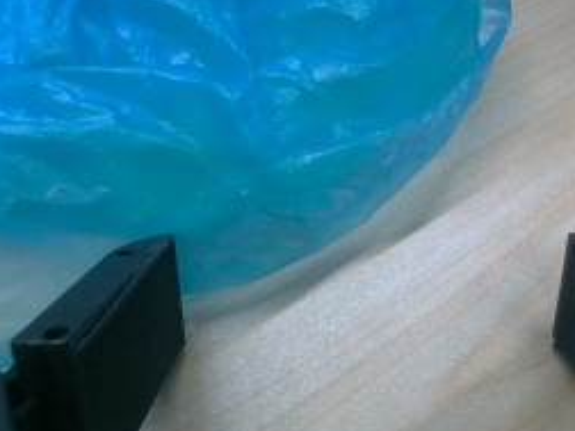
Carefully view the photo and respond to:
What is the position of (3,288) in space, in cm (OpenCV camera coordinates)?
(-5.4, 1.4, 9.8)

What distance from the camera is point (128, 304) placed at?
74 millimetres

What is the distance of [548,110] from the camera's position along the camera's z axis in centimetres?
13.8

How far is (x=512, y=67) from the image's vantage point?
0.149 m

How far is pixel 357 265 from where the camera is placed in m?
0.114

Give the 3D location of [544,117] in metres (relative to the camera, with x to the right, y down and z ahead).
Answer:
(0.074, -0.028, 0.137)

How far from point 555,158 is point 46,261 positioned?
4.89 inches

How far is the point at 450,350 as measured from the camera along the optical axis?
0.101 meters

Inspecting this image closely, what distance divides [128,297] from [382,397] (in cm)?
5.4

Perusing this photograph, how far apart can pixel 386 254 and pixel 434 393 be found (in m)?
0.033

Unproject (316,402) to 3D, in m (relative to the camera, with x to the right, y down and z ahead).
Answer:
(0.006, 0.037, 0.098)

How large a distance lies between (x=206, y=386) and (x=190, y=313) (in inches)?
0.60

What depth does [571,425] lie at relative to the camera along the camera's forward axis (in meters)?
0.091

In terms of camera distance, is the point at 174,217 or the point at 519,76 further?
the point at 519,76

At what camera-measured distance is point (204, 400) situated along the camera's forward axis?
3.91 inches

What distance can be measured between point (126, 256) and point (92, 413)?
2.6cm

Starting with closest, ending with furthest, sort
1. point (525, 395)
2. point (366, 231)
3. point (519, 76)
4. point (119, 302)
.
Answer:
point (119, 302) → point (525, 395) → point (366, 231) → point (519, 76)

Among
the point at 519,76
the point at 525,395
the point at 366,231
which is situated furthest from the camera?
the point at 519,76

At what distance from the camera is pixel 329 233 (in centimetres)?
11.3

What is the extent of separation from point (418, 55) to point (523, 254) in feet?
0.172

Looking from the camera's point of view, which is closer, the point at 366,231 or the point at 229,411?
the point at 229,411

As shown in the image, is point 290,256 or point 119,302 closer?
point 119,302

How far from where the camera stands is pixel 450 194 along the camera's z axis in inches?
4.86
